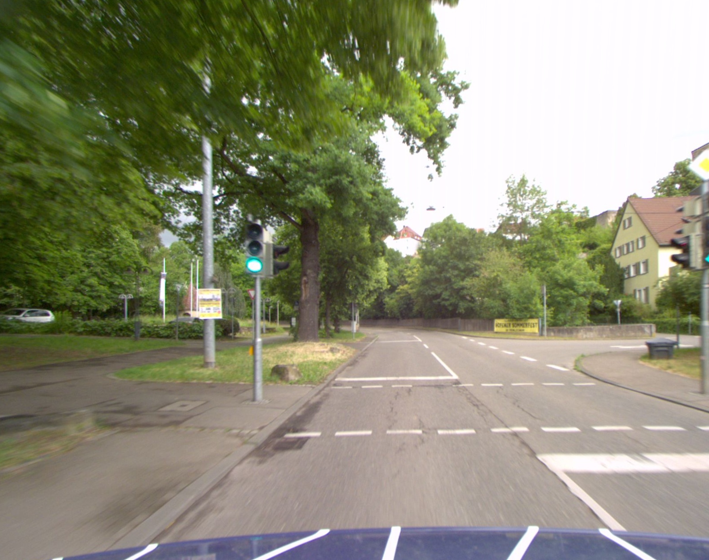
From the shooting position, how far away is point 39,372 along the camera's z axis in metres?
12.0

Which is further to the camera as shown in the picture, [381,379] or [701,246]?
[381,379]

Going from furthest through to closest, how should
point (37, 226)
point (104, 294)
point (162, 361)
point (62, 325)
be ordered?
point (104, 294), point (62, 325), point (162, 361), point (37, 226)

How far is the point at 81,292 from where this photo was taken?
46.2 m

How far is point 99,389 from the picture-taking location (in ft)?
31.2

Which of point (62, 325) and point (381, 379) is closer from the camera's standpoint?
point (381, 379)

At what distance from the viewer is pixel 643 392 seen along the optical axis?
8.09 m

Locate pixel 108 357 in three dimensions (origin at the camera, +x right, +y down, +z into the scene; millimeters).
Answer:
(-9010, 2947, 15991)

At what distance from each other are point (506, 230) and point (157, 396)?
43.8m

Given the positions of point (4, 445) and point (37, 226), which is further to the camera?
point (37, 226)

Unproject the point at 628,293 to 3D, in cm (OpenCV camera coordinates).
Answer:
(2982, 134, 4094)

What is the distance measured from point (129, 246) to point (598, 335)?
59.1 meters

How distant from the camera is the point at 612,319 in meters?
38.6

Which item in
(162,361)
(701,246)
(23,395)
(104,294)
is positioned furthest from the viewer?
(104,294)

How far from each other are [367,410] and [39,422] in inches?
207

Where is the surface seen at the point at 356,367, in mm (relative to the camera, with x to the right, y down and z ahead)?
(151, 3095, 14095)

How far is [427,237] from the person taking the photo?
43.8 metres

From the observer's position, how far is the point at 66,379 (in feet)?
36.3

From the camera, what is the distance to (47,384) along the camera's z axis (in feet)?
33.8

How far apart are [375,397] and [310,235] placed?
11.1 m

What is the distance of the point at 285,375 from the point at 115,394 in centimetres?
347

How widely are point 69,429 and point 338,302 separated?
24.7 m

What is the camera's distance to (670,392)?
7778 millimetres
